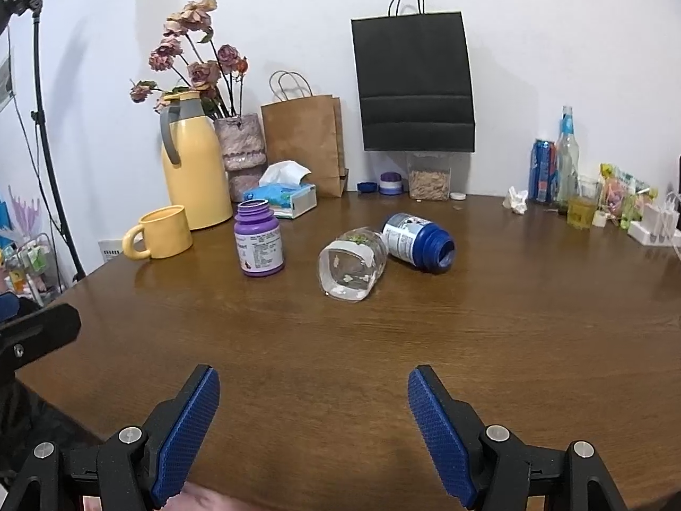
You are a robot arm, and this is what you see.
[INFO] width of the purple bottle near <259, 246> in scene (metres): 0.063
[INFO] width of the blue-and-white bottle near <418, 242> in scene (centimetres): 6.3
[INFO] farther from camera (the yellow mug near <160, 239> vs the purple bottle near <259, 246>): yellow mug
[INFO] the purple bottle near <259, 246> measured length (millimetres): 105
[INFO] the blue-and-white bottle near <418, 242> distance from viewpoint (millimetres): 396
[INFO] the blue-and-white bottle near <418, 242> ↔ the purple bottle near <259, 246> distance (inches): 8.2
